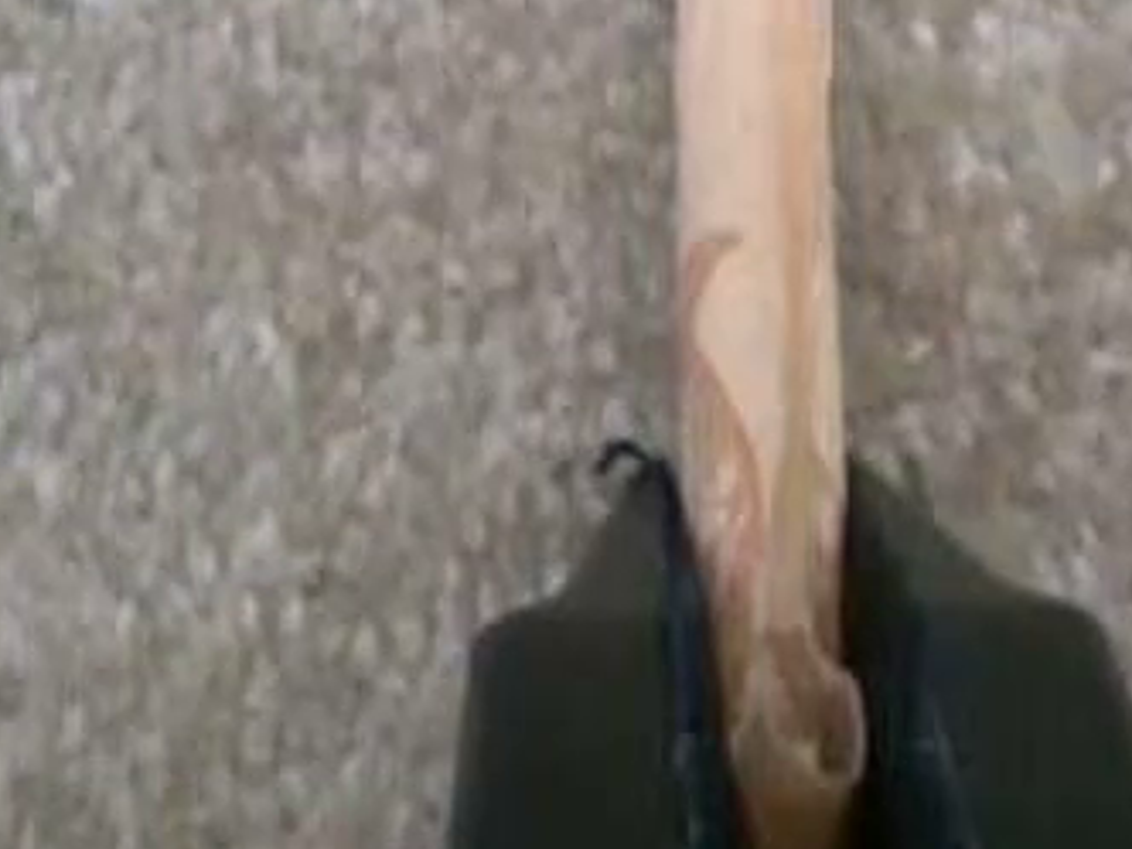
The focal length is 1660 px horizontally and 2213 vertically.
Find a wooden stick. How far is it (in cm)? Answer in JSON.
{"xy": [762, 421], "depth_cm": 11.9}
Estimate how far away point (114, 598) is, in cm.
12.9
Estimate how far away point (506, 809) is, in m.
0.09
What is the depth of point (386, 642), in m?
0.12
